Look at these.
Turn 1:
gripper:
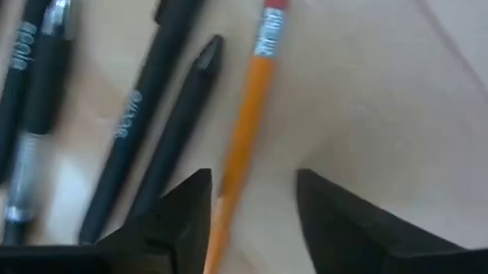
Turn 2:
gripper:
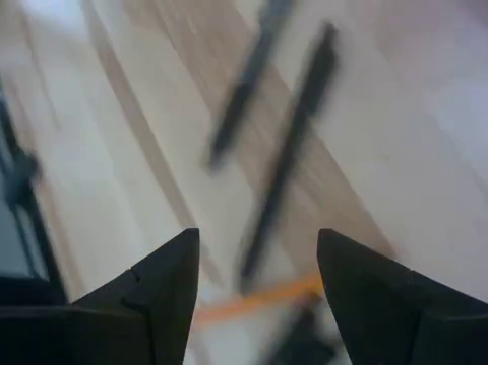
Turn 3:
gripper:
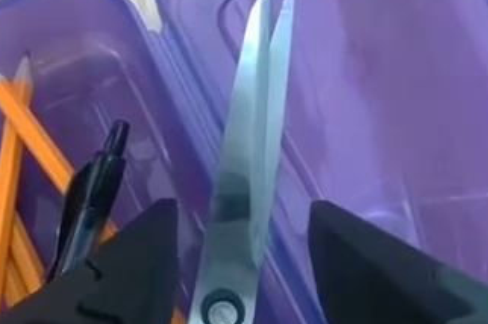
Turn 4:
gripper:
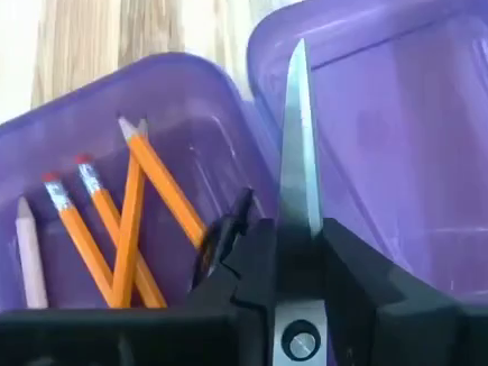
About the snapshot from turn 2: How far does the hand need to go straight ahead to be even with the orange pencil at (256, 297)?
Roughly 49 mm
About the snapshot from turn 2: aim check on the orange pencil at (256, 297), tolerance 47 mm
No
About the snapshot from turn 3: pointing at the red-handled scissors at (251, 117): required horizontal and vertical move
Right 3 mm / up 16 mm
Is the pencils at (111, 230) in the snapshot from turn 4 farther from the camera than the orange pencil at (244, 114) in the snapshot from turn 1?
Yes
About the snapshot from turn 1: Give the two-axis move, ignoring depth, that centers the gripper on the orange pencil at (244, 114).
Left 4 mm / up 22 mm
